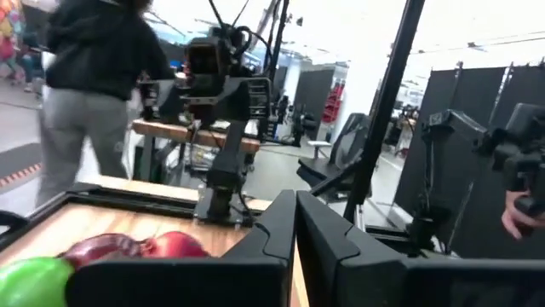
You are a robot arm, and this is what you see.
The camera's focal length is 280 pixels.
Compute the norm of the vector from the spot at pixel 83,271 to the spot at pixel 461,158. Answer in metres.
About 3.059 m.
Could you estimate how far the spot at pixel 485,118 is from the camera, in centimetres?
About 223.7 cm.
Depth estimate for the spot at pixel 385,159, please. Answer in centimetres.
About 488.5 cm.
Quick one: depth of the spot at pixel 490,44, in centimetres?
About 344.1 cm.
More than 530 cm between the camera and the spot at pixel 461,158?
Nope.
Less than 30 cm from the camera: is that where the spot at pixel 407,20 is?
Nope.
